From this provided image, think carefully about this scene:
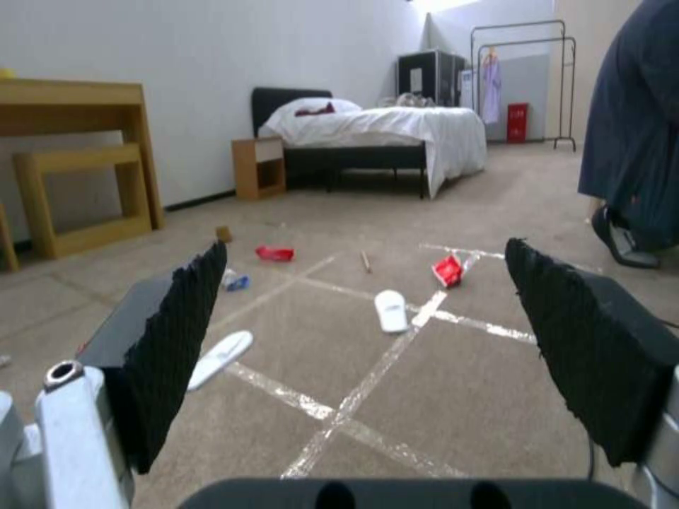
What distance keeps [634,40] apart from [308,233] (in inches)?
63.83

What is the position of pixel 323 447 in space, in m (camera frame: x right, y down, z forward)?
(-0.036, 0.303, 0.726)

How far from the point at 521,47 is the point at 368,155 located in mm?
4556

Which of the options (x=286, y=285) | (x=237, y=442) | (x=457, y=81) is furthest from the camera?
(x=457, y=81)

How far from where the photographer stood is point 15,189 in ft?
7.337

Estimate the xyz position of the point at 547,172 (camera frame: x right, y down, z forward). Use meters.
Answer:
(2.068, -0.625, 3.438)

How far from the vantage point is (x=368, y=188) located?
11.038ft

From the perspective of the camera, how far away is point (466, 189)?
3037mm

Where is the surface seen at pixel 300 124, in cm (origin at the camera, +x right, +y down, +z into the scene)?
(-39.3, -97.7, 341.9)

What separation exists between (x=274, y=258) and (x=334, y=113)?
1831mm

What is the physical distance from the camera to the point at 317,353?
3.363ft

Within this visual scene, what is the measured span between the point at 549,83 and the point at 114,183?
6.349 metres

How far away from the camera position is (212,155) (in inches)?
133.67

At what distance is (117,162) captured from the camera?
2326 millimetres

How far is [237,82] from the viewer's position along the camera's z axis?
11.725 ft

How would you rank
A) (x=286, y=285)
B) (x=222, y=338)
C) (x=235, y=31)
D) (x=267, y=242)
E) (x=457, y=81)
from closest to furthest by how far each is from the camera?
(x=222, y=338) → (x=286, y=285) → (x=267, y=242) → (x=235, y=31) → (x=457, y=81)

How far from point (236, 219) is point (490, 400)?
223.4cm

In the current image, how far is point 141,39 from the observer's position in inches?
110.58

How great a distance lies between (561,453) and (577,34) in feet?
21.150

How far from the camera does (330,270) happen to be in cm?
160.3

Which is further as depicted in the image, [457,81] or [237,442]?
[457,81]

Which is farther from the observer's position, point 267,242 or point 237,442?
point 267,242

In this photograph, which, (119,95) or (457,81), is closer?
(119,95)
